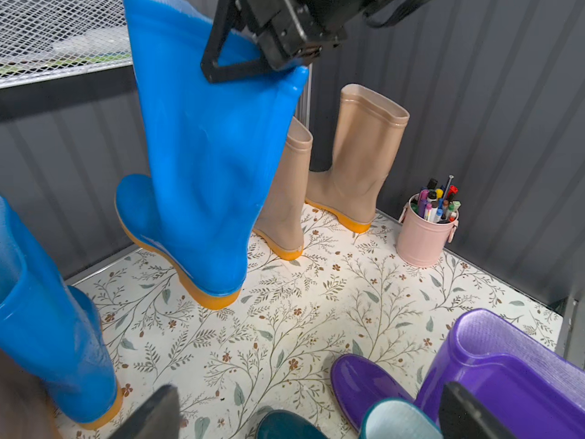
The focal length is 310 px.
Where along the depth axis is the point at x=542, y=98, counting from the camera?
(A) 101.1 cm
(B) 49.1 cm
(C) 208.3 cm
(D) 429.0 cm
(B)
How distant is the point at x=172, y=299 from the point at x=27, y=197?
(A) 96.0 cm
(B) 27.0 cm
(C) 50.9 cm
(B)
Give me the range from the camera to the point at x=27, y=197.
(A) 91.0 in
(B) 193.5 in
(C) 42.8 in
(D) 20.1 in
(D)
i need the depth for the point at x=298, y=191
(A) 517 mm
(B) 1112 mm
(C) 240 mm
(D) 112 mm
(A)
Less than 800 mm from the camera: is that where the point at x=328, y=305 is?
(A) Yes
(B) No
(A)
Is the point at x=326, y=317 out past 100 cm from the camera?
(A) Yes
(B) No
(B)
